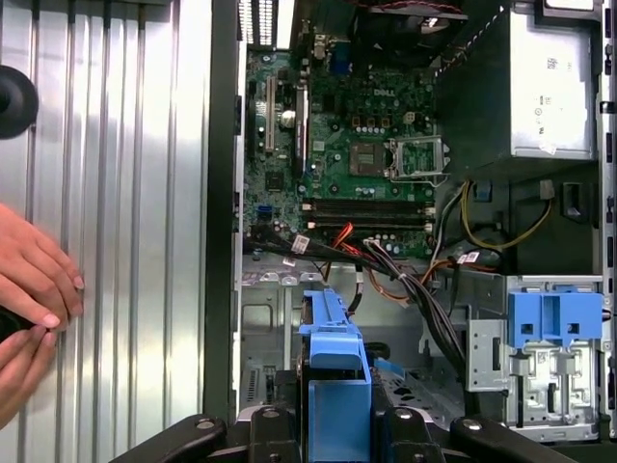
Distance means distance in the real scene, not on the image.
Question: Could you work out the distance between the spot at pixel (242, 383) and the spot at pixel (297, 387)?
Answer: about 28.8 cm

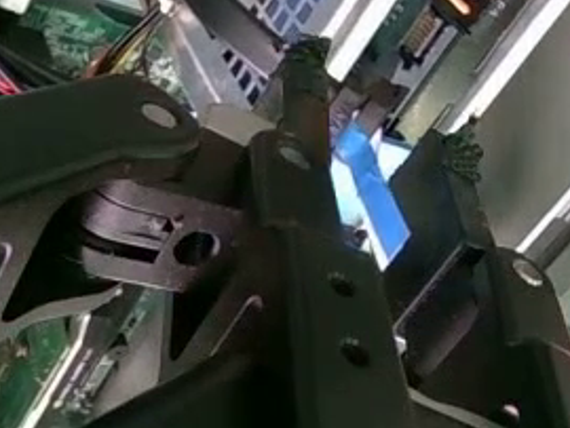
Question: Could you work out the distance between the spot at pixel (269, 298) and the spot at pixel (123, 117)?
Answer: about 3.1 cm

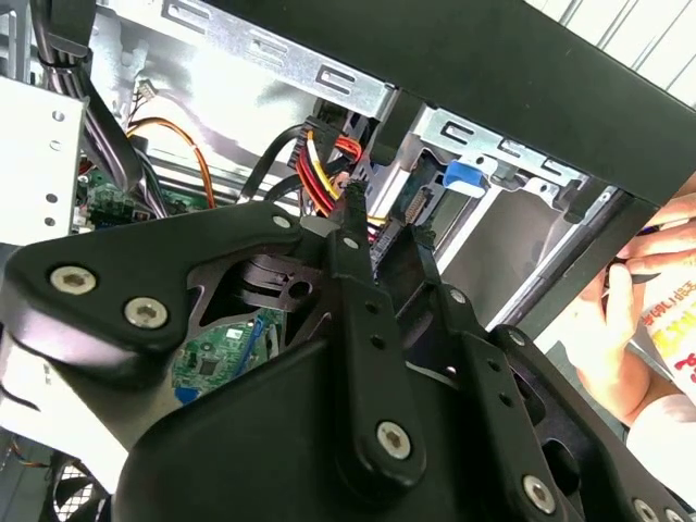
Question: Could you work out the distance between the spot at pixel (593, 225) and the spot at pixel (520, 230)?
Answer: about 5.5 cm

